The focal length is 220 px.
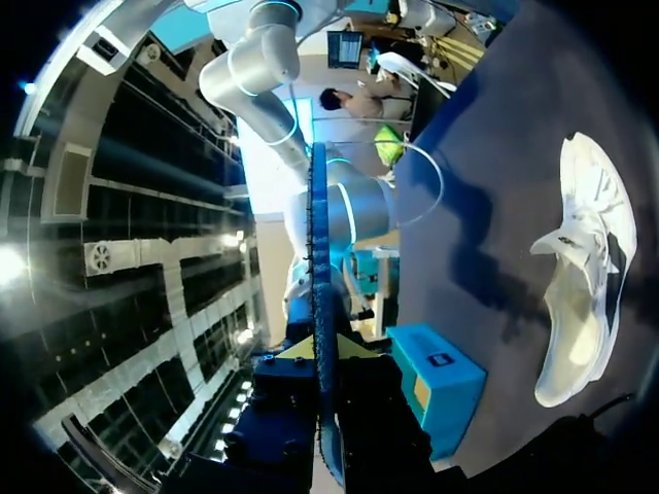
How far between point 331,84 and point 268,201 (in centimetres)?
151.0

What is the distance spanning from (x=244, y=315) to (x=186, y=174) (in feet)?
14.51

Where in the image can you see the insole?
(321, 258)

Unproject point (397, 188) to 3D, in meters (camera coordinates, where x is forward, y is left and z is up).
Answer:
(0.939, -0.324, 0.292)

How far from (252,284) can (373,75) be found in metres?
5.99

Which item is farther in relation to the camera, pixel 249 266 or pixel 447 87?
pixel 249 266

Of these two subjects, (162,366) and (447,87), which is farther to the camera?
(162,366)

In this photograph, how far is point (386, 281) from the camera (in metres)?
1.78

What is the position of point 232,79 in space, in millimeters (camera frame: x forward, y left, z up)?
(261, 165, 299)

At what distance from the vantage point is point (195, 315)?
4276 mm

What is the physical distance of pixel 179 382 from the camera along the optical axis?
337.1cm

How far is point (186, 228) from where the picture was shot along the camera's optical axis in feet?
13.73

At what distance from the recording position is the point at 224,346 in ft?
17.07

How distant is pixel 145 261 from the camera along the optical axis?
3.09 meters

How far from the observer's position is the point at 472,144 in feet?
1.18

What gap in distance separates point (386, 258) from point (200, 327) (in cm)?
478.1

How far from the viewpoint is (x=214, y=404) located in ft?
13.77

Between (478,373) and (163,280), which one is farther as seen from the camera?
(163,280)
